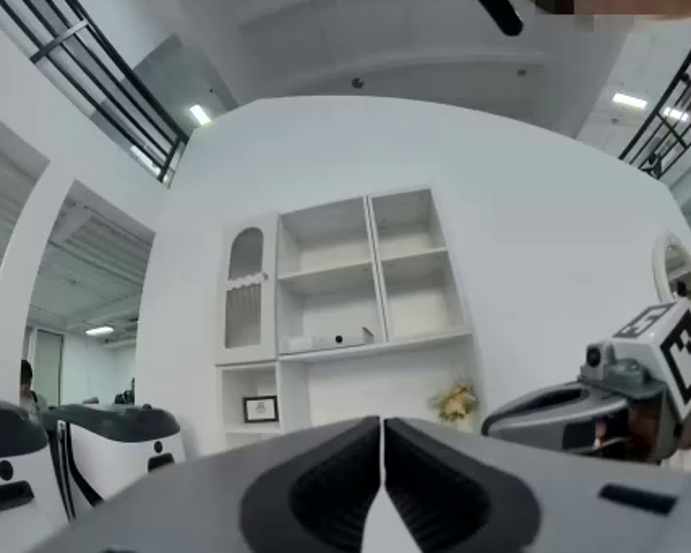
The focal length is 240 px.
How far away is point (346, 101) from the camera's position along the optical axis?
182.3cm

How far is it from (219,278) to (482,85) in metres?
5.164

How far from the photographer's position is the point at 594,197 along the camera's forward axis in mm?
1004

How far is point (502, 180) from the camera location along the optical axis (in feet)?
3.896

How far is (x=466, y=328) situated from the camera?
2.415 feet

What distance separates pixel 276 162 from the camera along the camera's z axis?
5.494ft

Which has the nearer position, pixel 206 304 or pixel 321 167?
pixel 206 304

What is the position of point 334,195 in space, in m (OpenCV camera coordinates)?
(-0.067, -0.471, 1.407)

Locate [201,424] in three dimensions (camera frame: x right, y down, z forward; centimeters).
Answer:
(-77.8, 74.8, 109.1)

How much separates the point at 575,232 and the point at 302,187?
1.599 metres

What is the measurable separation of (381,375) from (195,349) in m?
1.039

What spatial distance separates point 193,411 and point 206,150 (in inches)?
84.42

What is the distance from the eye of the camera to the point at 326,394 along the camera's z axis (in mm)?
997

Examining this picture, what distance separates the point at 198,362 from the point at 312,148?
1.520m

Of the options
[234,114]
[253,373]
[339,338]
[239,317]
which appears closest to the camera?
[339,338]

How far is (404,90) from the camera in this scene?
374.9 centimetres

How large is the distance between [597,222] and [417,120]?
133.9cm

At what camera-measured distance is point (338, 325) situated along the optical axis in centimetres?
111.0

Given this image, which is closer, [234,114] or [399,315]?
[399,315]

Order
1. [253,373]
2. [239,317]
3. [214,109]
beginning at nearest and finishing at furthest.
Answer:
[239,317] → [253,373] → [214,109]

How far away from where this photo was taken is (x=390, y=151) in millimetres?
1455

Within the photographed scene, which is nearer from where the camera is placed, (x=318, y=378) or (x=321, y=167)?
(x=318, y=378)

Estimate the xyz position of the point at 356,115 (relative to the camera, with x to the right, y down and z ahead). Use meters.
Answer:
(0.048, -1.217, 1.699)
